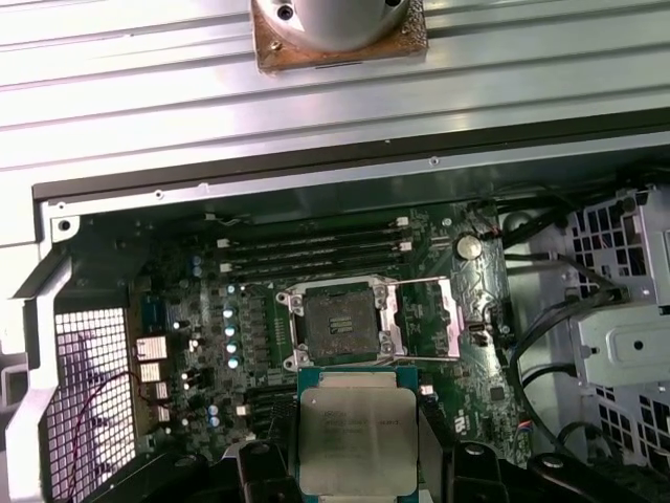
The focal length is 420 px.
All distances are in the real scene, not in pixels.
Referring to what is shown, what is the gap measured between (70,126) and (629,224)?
462 millimetres

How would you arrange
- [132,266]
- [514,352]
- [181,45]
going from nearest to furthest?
[132,266], [514,352], [181,45]

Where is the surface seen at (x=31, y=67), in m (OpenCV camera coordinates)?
(-0.277, -0.173, 0.378)

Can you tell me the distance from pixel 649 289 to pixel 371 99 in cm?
26.2

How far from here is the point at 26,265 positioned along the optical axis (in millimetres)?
207

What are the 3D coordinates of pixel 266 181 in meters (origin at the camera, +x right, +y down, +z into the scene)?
(-0.033, -0.036, 0.205)

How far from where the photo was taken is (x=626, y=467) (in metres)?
0.281

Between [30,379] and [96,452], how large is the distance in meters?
0.077

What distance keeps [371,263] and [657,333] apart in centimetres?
20.0

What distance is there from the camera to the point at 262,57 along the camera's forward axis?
37.6cm

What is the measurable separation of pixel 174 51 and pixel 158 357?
0.899 ft

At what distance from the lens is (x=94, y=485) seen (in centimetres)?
25.5

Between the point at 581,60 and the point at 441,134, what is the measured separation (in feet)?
0.880

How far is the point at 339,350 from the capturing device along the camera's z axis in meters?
0.342

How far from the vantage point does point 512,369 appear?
33.1 cm

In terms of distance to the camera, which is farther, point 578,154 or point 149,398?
point 149,398

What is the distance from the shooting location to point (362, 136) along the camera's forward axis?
373 mm

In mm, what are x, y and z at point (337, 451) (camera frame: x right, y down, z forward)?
(2, 71, 151)

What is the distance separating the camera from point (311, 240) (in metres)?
0.350

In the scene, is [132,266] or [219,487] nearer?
[219,487]

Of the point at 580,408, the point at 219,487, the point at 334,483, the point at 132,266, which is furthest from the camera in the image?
the point at 580,408

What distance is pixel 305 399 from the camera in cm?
15.5

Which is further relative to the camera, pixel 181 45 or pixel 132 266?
pixel 181 45
